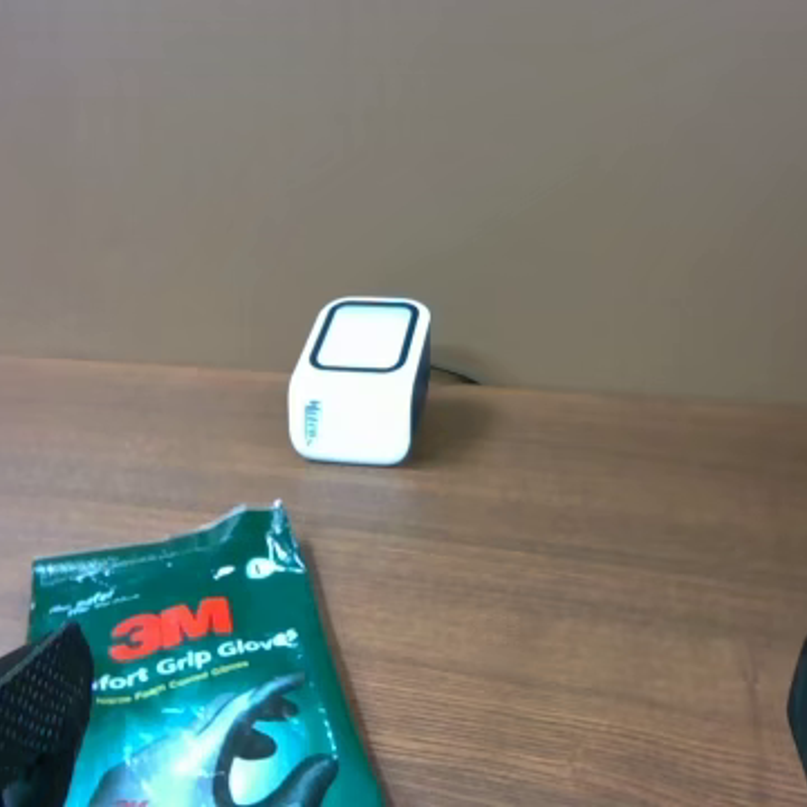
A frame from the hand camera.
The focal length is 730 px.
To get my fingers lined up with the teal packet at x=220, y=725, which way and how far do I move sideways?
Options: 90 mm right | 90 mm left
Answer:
90 mm left
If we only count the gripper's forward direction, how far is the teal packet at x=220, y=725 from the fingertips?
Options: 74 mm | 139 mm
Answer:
139 mm
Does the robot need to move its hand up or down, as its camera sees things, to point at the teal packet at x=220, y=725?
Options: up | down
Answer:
down
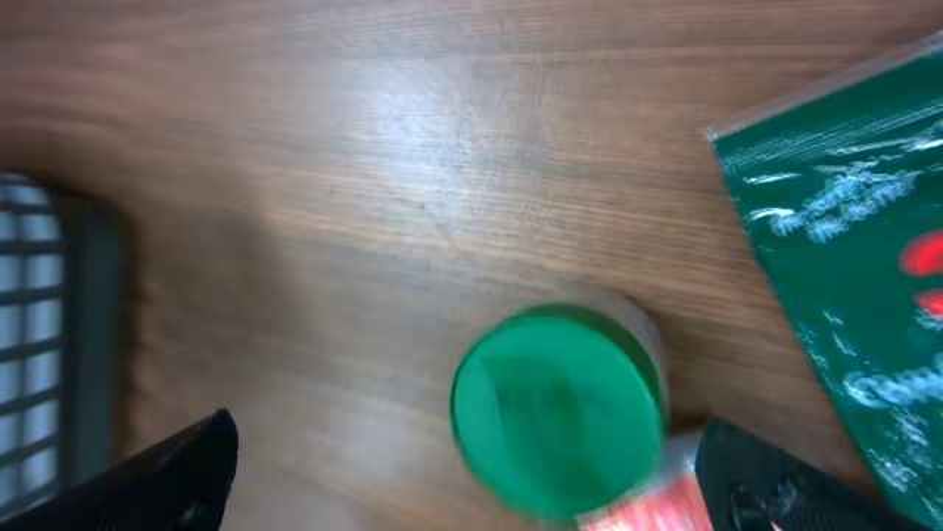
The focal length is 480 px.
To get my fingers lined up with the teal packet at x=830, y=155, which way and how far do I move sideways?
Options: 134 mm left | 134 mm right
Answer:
134 mm right
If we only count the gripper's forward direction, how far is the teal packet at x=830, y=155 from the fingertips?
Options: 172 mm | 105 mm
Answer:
105 mm
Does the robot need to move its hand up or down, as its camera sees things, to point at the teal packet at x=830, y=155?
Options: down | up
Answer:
up
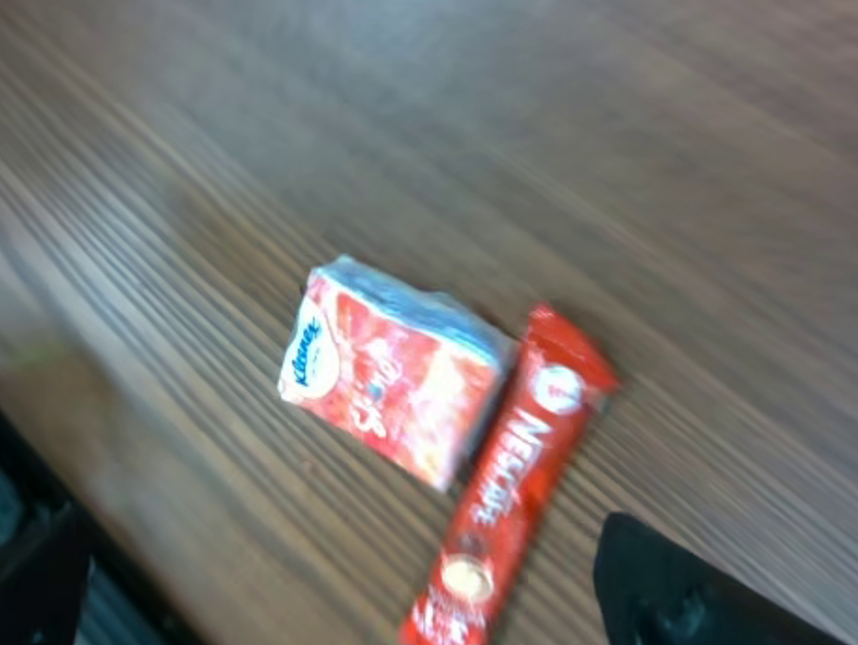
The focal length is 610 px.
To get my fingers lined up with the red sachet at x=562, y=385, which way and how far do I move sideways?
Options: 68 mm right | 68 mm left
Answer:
68 mm right
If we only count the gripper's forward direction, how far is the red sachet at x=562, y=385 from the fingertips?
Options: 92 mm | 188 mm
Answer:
92 mm
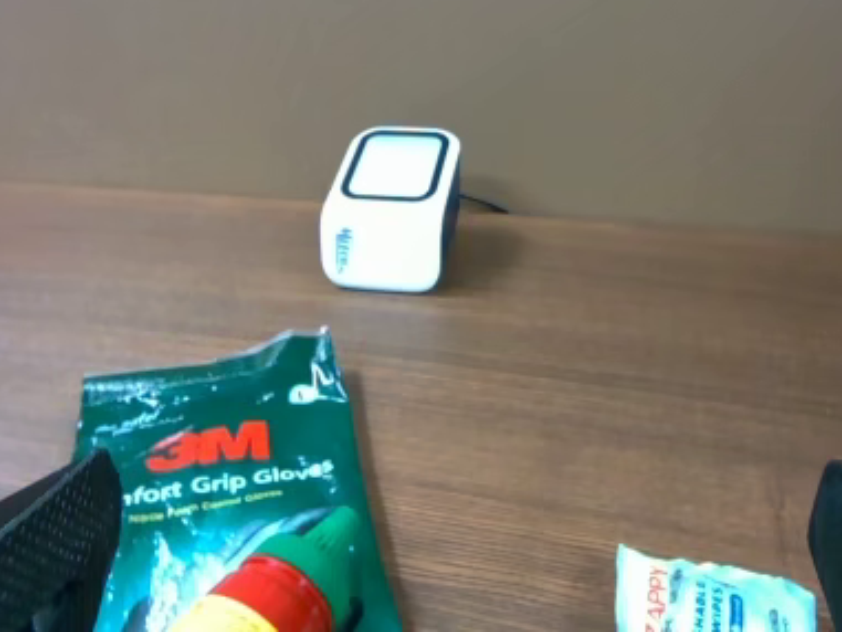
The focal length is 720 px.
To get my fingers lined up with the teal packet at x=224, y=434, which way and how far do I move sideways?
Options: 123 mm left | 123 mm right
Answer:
123 mm left
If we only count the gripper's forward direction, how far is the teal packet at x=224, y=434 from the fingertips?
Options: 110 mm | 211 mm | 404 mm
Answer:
211 mm
